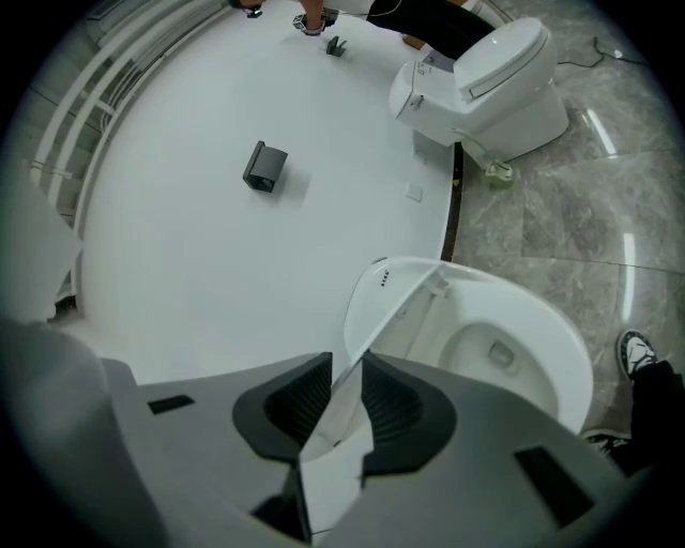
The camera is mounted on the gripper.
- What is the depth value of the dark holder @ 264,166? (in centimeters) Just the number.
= 51.1
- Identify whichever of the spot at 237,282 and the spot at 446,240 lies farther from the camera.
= spot at 446,240
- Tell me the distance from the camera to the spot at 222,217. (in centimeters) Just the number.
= 57.7
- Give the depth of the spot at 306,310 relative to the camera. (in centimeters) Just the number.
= 70.5
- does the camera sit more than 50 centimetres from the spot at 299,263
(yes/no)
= yes
